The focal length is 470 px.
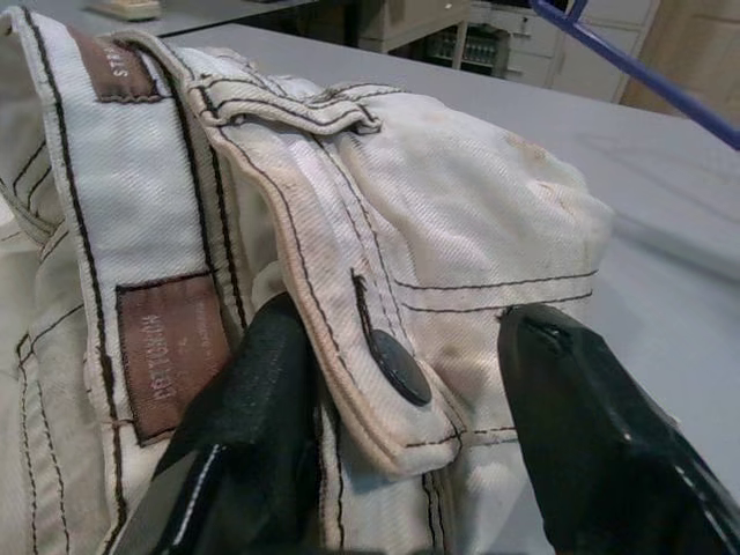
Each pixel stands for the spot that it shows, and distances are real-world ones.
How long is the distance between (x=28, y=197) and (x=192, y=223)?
0.07 m

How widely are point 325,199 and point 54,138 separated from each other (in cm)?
5.4

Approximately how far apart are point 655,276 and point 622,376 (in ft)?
0.69

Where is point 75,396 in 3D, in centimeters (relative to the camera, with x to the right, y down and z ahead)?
(-6.4, 2.5, 10.0)

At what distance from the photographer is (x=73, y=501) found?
0.09 meters

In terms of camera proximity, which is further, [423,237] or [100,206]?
[423,237]

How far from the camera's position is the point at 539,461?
0.08 m

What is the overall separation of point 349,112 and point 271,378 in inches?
3.50

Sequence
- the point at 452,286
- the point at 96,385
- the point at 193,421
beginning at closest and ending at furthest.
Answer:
1. the point at 193,421
2. the point at 96,385
3. the point at 452,286

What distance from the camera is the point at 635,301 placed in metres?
0.23

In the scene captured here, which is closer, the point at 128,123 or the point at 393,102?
the point at 128,123

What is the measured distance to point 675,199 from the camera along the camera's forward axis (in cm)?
32.0

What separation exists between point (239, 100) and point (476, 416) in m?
0.09

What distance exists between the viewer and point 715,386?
191mm

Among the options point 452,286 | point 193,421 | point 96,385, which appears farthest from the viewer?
point 452,286

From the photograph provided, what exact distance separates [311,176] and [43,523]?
3.46 inches

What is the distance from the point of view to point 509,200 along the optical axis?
0.432ft

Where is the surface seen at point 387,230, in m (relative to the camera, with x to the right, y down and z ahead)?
(0.004, -0.012, 0.120)

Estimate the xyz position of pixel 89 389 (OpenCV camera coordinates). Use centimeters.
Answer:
(-5.3, 2.1, 8.7)

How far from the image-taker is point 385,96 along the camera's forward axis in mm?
148

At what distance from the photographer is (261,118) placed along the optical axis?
0.350 ft

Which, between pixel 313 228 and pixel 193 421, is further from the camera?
pixel 313 228

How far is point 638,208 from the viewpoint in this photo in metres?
0.30
